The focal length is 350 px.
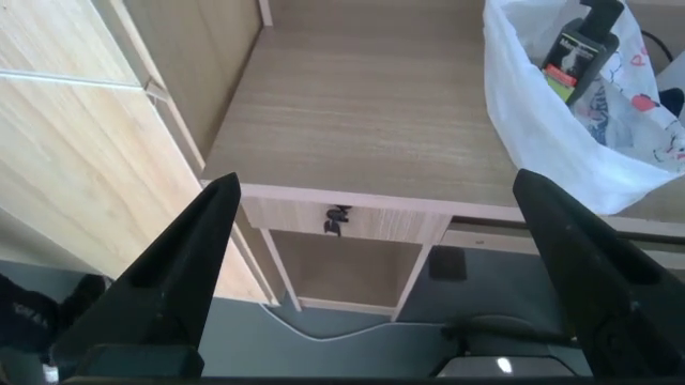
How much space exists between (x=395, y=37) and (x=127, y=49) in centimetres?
40.3

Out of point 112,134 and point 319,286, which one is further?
point 319,286

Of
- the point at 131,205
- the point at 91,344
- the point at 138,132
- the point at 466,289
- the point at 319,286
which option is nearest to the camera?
the point at 91,344

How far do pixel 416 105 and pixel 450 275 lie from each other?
73.2 cm

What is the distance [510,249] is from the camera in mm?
521

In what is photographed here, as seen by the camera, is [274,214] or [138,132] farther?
[274,214]

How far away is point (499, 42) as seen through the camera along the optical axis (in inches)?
16.28

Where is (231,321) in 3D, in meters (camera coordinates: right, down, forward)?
(-0.308, 0.345, 1.028)

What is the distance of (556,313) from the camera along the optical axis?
1.042 meters

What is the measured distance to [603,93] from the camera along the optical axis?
18.48 inches

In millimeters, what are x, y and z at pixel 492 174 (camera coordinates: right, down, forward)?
(184, -31, 426)

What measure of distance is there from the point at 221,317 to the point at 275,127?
2.484 ft

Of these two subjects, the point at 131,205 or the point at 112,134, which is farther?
the point at 131,205

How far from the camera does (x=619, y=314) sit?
0.258 feet

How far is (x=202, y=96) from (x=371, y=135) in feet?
0.714

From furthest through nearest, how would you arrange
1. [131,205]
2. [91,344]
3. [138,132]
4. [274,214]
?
[131,205]
[274,214]
[138,132]
[91,344]

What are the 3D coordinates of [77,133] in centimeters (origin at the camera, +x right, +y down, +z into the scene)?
(-31.2, -8.2, 42.6)

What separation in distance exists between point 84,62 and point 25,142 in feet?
0.722

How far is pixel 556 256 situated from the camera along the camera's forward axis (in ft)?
0.338

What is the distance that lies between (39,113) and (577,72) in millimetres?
644

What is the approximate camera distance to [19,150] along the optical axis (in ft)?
1.577

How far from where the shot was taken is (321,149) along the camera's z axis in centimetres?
44.7

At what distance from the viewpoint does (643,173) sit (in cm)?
32.5
